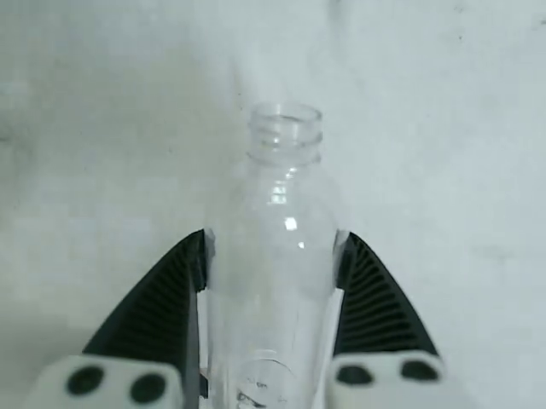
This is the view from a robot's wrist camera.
### How far apart are point (190, 326) and point (503, 14) in real space, point to point? Answer in centimetres.
16 cm.

### does point (68, 137) sit further than 40 cm away from the lens
No.

### Can you estimate how far point (68, 137) is from point (417, 94)? Answer in centimetres.
15 cm.

### Range to point (124, 23)? Answer in centimetres.
15 cm.

